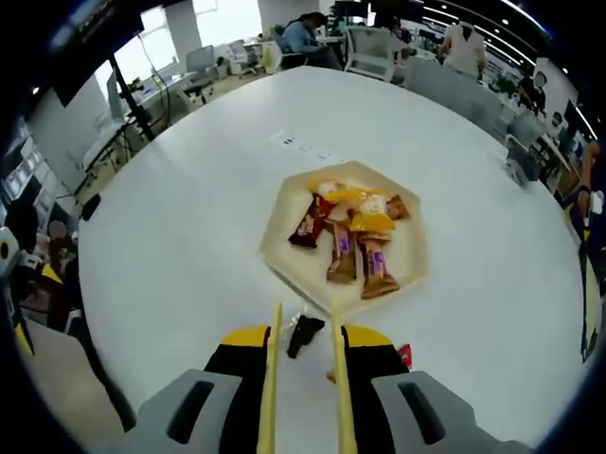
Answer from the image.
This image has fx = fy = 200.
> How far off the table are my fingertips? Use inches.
3.5
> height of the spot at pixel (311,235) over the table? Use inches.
0.8
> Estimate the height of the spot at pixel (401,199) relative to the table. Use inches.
0.7
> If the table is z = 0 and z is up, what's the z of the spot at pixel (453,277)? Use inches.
0.0
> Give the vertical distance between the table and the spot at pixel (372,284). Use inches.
0.9
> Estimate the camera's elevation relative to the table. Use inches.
9.0
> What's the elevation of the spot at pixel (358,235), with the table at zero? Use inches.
0.7
